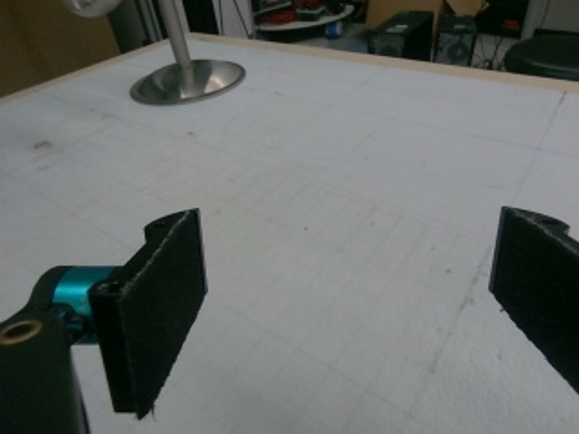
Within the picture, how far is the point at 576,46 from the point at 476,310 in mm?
1218

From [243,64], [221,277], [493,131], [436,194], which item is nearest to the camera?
[221,277]

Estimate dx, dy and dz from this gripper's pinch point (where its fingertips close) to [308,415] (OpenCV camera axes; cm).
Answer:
(-0.6, 8.1, 6.0)

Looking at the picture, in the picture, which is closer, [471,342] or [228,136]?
[471,342]

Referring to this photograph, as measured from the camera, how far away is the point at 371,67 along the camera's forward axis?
0.494m

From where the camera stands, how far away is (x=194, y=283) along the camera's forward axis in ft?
0.316

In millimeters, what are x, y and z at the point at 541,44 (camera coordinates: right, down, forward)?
(725, -497, 1087)

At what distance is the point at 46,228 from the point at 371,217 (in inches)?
9.44

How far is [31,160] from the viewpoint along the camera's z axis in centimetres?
39.2

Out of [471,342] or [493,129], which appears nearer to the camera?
[471,342]

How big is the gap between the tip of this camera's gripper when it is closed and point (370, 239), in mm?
146

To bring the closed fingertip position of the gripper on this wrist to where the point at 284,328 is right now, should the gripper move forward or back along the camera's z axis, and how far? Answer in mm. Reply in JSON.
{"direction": "forward", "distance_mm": 96}

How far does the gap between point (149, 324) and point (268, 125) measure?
0.337 m

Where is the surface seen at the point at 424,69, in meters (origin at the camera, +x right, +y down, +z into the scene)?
(0.165, -0.181, 0.473)

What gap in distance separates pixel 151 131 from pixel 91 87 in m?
0.199

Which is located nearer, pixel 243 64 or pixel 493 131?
pixel 493 131

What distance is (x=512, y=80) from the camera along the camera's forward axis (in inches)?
16.59

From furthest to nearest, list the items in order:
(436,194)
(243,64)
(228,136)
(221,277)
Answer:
(243,64), (228,136), (436,194), (221,277)

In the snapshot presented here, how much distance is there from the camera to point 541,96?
383 mm

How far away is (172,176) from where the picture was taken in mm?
339

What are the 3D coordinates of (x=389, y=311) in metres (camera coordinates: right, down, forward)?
(0.054, 0.051, 0.208)

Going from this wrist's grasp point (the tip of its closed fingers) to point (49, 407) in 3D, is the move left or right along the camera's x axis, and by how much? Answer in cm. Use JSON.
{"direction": "left", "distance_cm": 4.2}

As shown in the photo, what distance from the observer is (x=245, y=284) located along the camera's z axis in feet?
0.771

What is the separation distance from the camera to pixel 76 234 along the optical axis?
0.952ft

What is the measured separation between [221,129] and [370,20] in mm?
2662

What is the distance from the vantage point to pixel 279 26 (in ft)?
9.415

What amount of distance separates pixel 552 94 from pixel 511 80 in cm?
5.1
